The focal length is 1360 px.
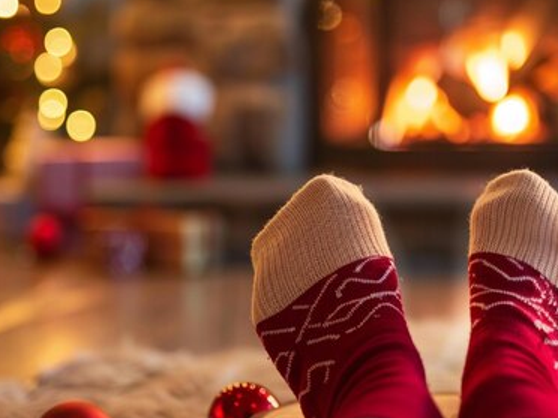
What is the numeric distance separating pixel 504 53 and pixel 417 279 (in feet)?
2.60

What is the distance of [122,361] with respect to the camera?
1928 millimetres

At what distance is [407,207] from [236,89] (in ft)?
2.24

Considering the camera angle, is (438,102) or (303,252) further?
(438,102)

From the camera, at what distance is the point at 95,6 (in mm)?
4485

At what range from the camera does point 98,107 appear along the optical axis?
445cm

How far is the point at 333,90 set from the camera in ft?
12.0

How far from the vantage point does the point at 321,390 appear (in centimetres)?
116

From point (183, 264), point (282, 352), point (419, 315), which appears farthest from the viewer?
point (183, 264)

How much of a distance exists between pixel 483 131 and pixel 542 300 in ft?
7.96

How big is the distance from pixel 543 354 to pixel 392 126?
255 centimetres

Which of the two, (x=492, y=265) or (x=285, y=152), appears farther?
(x=285, y=152)

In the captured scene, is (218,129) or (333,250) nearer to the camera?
(333,250)

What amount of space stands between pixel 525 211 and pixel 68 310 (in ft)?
5.32

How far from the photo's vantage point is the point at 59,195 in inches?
149

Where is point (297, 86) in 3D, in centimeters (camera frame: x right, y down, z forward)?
(5, -33, 369)

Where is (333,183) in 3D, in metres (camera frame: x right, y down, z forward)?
(0.05, -0.02, 1.28)

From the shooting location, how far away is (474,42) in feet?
11.8

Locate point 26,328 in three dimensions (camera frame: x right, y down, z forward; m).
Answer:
(-0.47, 0.22, 2.53)

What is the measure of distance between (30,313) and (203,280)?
1.82 feet

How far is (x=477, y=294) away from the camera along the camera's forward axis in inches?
48.2

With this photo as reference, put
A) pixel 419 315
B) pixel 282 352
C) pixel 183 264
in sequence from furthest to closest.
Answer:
pixel 183 264 > pixel 419 315 > pixel 282 352

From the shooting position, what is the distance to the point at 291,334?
1.23 metres
